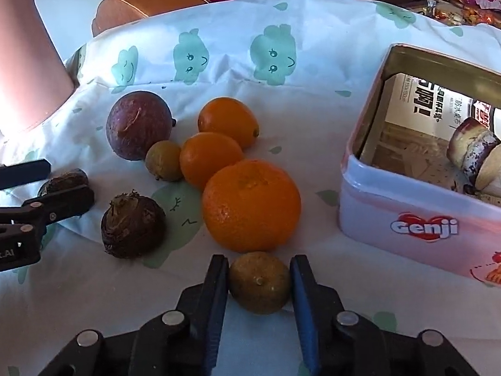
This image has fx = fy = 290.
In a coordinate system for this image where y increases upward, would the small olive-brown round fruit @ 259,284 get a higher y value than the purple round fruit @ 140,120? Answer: no
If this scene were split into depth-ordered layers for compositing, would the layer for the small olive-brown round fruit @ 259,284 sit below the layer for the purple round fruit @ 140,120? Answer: no
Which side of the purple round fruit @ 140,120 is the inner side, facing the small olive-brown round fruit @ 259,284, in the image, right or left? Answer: right
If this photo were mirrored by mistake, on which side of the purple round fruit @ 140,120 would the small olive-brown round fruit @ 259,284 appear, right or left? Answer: left
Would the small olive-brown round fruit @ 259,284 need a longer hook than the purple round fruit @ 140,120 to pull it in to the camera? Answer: no
